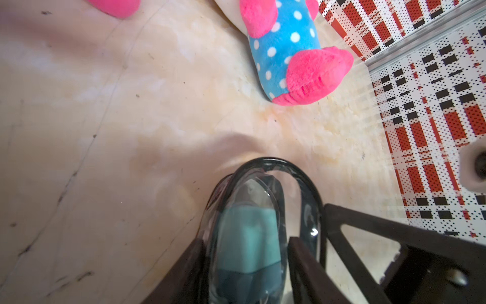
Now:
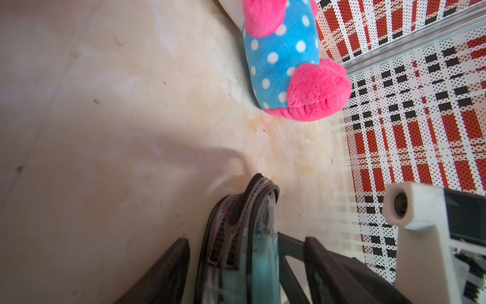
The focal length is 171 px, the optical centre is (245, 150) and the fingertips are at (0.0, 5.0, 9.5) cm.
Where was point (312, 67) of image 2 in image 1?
[305, 52]
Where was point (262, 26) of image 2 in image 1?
[257, 26]
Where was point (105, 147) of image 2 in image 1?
[143, 126]
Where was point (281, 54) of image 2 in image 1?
[278, 47]
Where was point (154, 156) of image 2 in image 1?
[176, 136]
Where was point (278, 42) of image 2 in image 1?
[274, 37]
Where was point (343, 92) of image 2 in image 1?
[335, 68]
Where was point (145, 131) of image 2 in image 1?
[170, 117]
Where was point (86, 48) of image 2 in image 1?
[131, 62]
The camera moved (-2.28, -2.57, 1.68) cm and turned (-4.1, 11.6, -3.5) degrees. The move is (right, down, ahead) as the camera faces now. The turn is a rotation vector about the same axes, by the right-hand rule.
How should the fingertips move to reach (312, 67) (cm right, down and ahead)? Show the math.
Same point in image 1: (305, 52)
Lens distortion: small
Without the rotation = (305, 52) rotated by (4.1, -11.6, 3.5) degrees = (276, 44)
Shift in x = 276 - 312 = -36 px
Pixels from centre = 276 - 245 = 31 px
Depth = (focal length * move right - pixels from centre * move ahead) / shift = (171 * (-2.28) - 31 * 1.68) / (-36) = (-389.88 - 52.08) / (-36) = -441.96 / (-36) = 12.3 cm
Right of the camera ~ 4.8 cm
Down from the camera ~ -5.6 cm
From the fingertips = (right, down, depth) - fingertips = (4.8, -5.6, 12.3) - (0.0, 5.0, 9.5) = (4.8, -10.6, 2.8) cm
Between the fingers? no
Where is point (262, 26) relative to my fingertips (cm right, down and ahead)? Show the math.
Same point in image 1: (257, 26)
Lens distortion: small
Without the rotation = (257, 26) rotated by (4.1, -11.6, 3.5) degrees = (230, 6)
Shift in x = 230 - 262 = -32 px
Pixels from centre = 230 - 245 = -15 px
Depth = (focal length * move right - pixels from centre * move ahead) / shift = (171 * (-2.28) - (-15) * 1.68) / (-32) = (-389.88 - (-25.2)) / (-32) = -364.68 / (-32) = 11.4 cm
Right of the camera ~ 1.1 cm
Down from the camera ~ -7.8 cm
From the fingertips = (right, down, depth) - fingertips = (1.1, -7.8, 11.4) - (0.0, 5.0, 9.5) = (1.1, -12.8, 1.9) cm
Between the fingers? no
